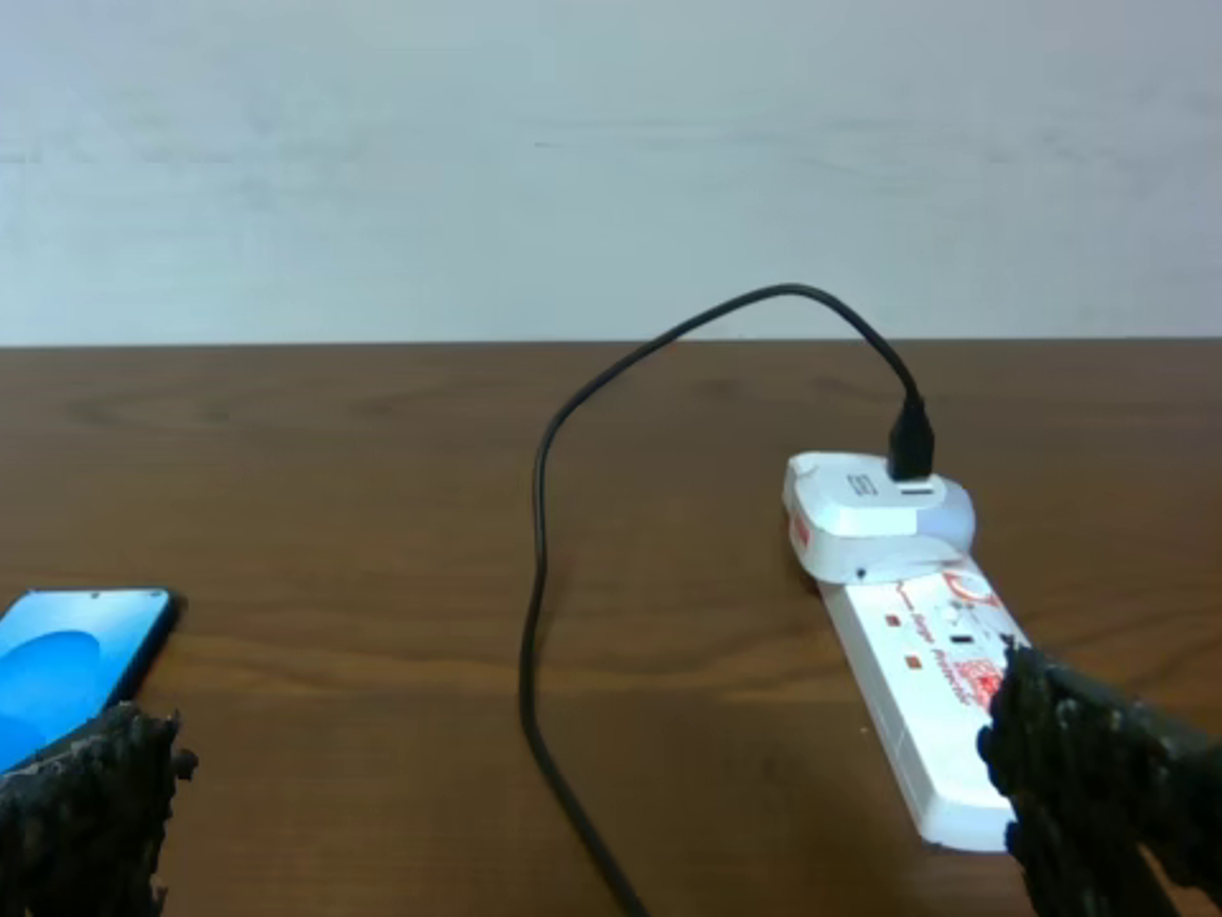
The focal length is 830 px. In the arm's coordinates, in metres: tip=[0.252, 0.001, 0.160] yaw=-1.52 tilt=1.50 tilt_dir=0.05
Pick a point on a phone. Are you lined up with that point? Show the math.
Phone: pixel (59, 661)
Where the gripper would land if it went straight down: below the image
Gap right in the image ≈ -0.202 m
Gap up in the image ≈ 0.187 m
Image right, in the arm's axes = (cos(yaw), sin(yaw)) = (cos(-1.52), sin(-1.52)) = (0.051, -0.999)
Image up, in the arm's axes = (-sin(yaw), cos(yaw)) = (0.999, 0.051)
Move = gap right × image right + gap up × image up = -0.202 × (0.051, -0.999) + 0.187 × (0.999, 0.051) = (0.177, 0.211) m
Goal = tip + move = (0.252, 0.001) + (0.177, 0.211) = (0.429, 0.212) m
Length of the move = √(0.177² + 0.211²) = 0.275 m
Lined up (within 0.02 m)? 0.275 ≥ 0.02, so no
